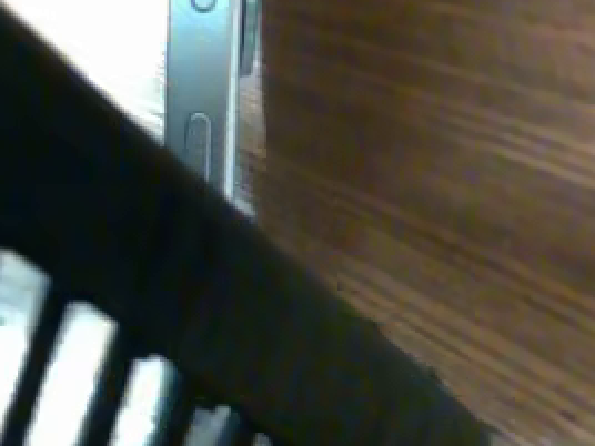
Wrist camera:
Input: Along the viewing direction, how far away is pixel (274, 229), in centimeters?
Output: It's about 14.5cm away.
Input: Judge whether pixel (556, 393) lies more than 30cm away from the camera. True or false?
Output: False
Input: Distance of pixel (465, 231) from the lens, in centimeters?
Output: I'd estimate 11.8cm.
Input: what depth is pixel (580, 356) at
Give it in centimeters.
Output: Roughly 10.9cm.
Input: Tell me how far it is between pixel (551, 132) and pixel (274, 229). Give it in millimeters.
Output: About 57mm, straight-line.
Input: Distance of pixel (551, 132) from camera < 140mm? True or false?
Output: True
